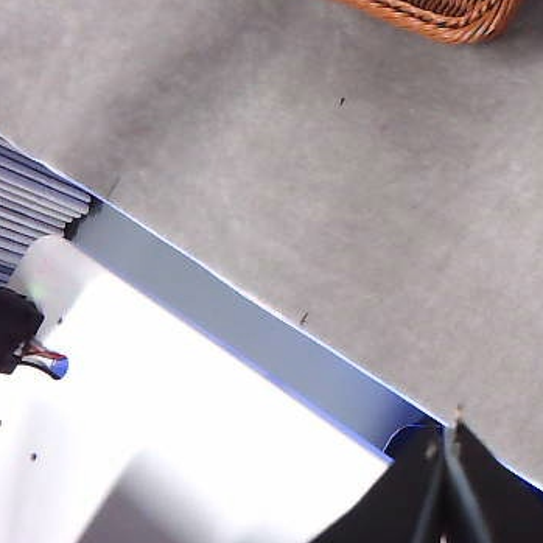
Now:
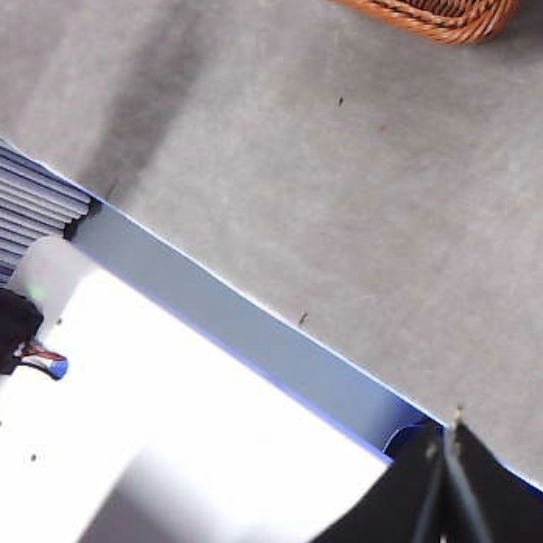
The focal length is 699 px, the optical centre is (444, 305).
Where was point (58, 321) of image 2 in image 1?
[58, 320]
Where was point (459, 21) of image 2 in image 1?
[461, 20]
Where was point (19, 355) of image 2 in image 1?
[19, 354]
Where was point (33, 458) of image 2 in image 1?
[33, 457]
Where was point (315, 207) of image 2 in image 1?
[316, 207]
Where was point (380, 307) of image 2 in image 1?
[381, 306]
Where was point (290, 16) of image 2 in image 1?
[291, 15]
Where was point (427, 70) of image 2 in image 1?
[428, 70]
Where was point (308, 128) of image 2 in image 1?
[309, 127]
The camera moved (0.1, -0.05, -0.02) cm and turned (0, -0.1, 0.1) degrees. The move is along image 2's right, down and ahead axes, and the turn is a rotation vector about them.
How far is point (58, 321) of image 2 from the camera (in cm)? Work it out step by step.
In image 1: (58, 320)
Lens distortion: small
Corrected for the turn = (58, 320) rotated by (0, 0.1, -0.1) degrees = (60, 321)
Parallax in x = 60 − 58 = 2 px, too small to triangulate
Estimated depth ≈ 63.2 cm
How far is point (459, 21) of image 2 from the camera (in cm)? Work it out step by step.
In image 1: (461, 20)
Lens distortion: small
Corrected for the turn = (461, 20) rotated by (0, 0.1, -0.1) degrees = (462, 20)
Parallax in x = 462 − 459 = 3 px, too small to triangulate
Estimated depth ≈ 39.5 cm
